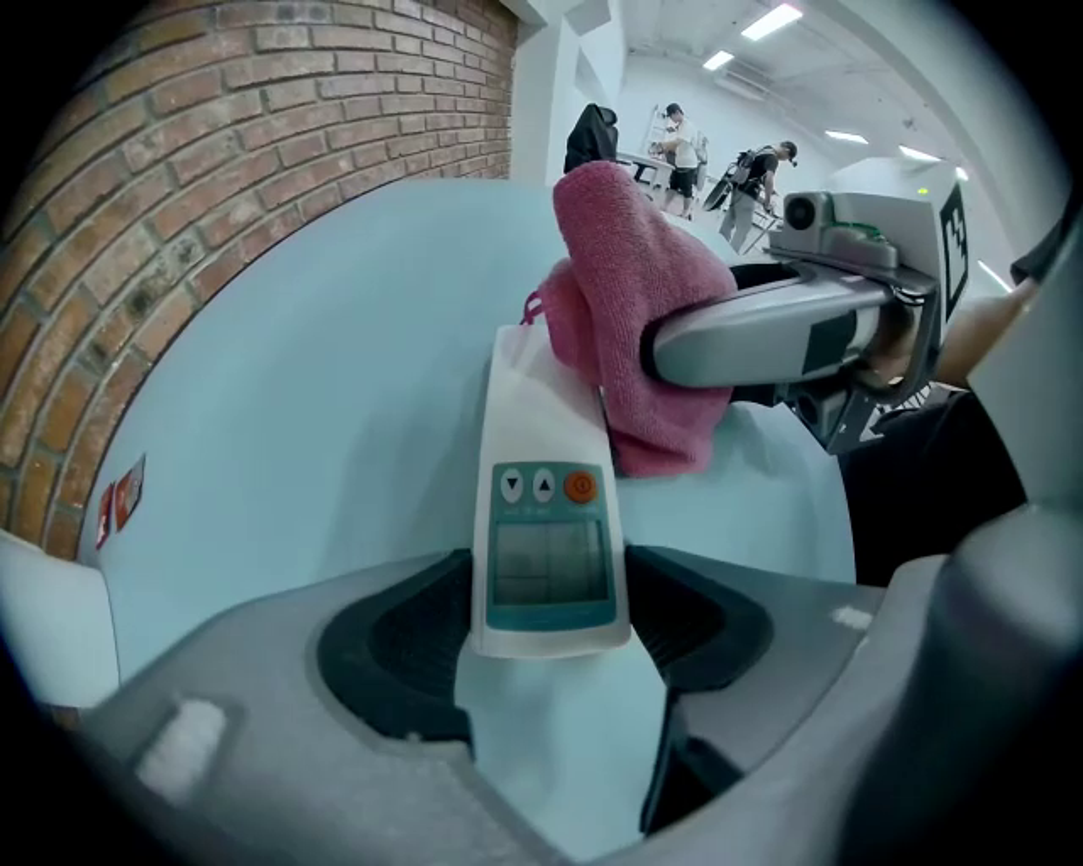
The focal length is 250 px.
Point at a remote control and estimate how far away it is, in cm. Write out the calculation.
Location: (545, 509)
Edges: (476, 489), (615, 486)
Apparent size = √((615 - 476)² + (489 - 486)²) = 139 px
Actual size ≈ 5.7 cm
Depth = focal length · actual size / apparent size = 250 · 5.7 / 139 = 10.3 cm
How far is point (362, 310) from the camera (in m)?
0.17
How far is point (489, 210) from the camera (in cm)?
30.0
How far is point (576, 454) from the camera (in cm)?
10.8
